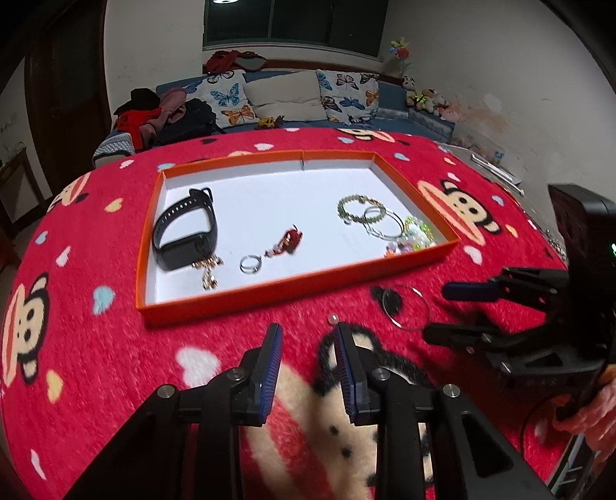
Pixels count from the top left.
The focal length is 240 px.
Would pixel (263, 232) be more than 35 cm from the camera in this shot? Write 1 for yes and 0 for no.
0
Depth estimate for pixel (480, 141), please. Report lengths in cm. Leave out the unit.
133.5
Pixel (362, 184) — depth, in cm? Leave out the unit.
30.2
